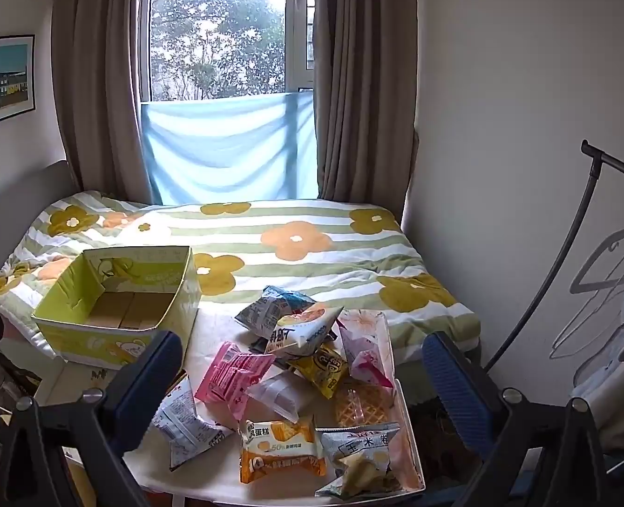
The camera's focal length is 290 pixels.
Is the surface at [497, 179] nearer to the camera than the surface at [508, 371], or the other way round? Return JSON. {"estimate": "surface at [508, 371]"}
